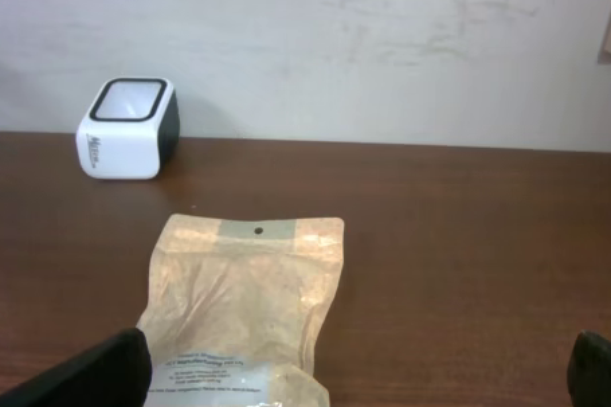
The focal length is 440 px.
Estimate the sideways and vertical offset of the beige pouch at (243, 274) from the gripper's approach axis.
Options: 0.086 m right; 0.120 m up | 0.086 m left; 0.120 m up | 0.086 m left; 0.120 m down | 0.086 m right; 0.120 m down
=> 0.086 m left; 0.120 m down
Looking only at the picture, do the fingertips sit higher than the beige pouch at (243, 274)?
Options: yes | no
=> no
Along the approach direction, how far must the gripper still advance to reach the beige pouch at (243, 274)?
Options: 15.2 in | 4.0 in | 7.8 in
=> 7.8 in
